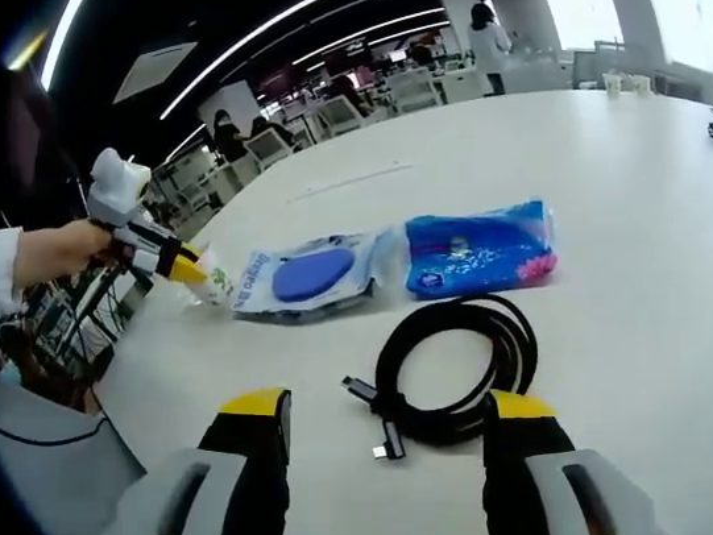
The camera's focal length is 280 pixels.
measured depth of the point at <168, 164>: 4.46 meters
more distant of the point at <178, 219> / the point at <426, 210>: The point at <178, 219>
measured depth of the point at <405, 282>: 0.24 meters
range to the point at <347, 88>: 2.39 meters
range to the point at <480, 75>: 2.23 meters
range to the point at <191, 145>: 4.64 meters
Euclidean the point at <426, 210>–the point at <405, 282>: 0.14 meters
